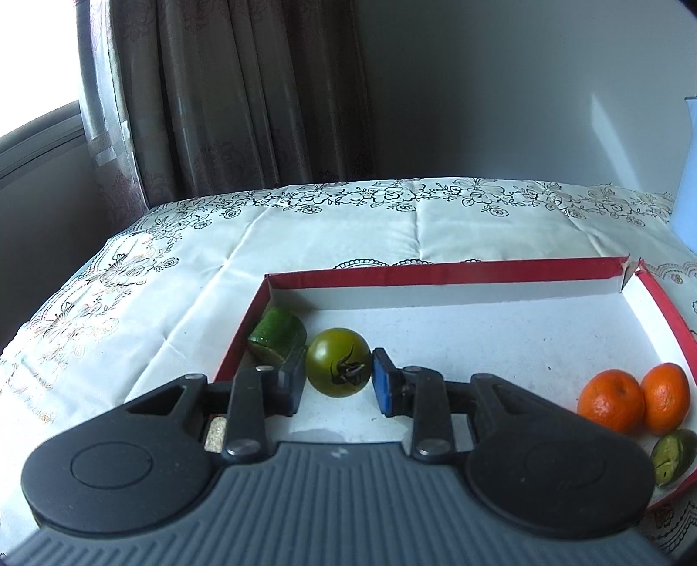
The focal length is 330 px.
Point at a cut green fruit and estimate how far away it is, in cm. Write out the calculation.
Location: (279, 331)
Edge pixels: (255, 357), (296, 316)
Size in pixels = √((296 - 255)² + (357 - 316)²) = 58 px
Physical size ≈ 3.8 cm
Distance = focal length × physical size / size in pixels = 330 × 3.8 / 58 = 21.6 cm
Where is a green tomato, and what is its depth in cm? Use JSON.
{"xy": [337, 360], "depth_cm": 14.3}
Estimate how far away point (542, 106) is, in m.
0.73
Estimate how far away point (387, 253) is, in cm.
31.5
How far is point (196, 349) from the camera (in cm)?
23.3
